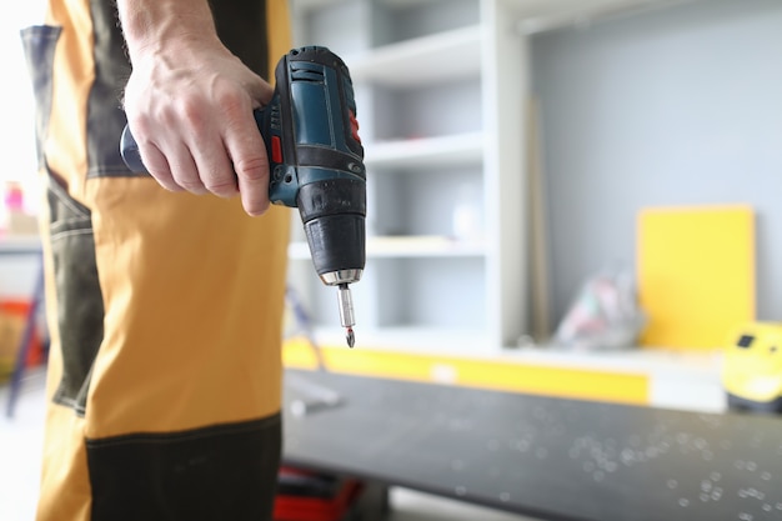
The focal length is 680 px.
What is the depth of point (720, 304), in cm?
153.9
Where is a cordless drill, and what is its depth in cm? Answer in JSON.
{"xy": [312, 164], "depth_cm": 45.9}
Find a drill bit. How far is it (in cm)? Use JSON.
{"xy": [346, 312], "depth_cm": 46.2}
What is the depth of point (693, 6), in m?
1.58
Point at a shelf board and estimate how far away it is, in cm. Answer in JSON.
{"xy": [405, 248], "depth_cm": 175.9}
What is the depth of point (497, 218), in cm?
161.8
